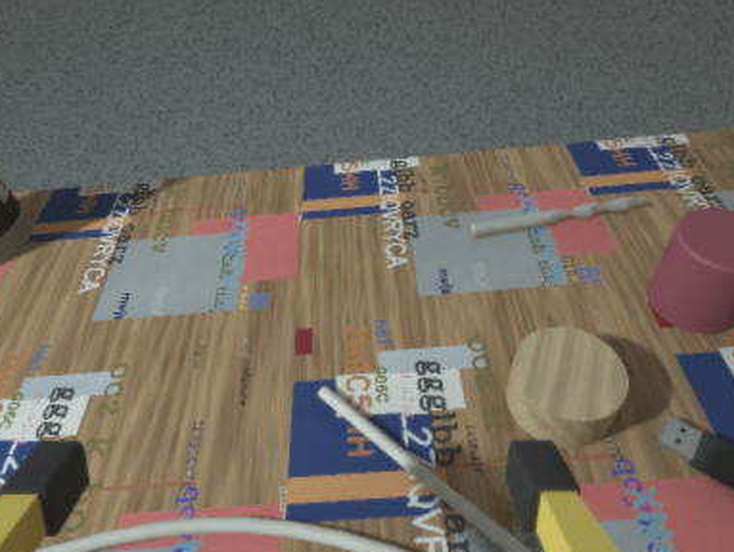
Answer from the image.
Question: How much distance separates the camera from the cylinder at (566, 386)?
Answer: 8.1 in

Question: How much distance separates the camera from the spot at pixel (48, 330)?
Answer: 10.6 in

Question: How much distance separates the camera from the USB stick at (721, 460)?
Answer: 7.8 in

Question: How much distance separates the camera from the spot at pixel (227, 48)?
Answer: 85.6 in

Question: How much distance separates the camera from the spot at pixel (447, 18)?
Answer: 87.2 in

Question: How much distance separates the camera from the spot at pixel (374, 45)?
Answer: 82.7 in

